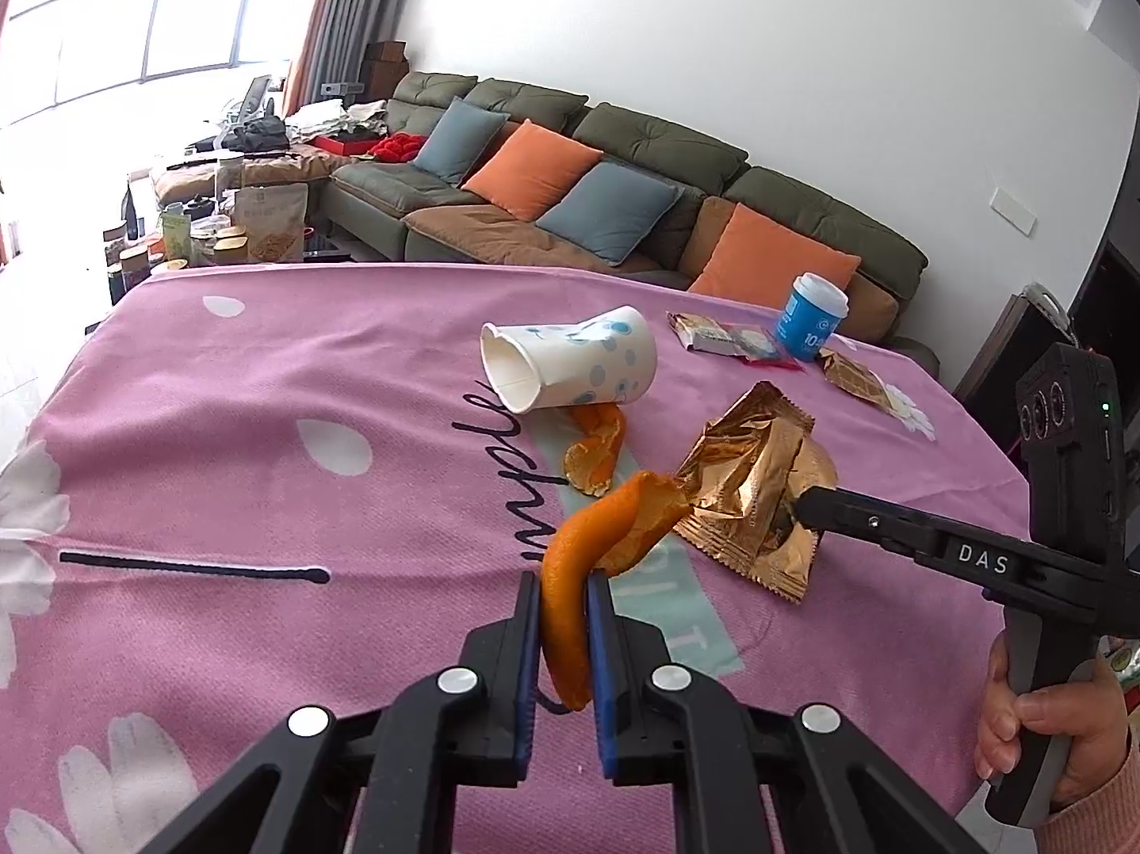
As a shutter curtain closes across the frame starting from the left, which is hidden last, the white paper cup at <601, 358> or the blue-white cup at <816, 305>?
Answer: The blue-white cup
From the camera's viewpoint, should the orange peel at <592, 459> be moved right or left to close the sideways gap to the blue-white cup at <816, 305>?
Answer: Right
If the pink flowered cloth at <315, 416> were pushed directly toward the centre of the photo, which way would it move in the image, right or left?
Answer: Right
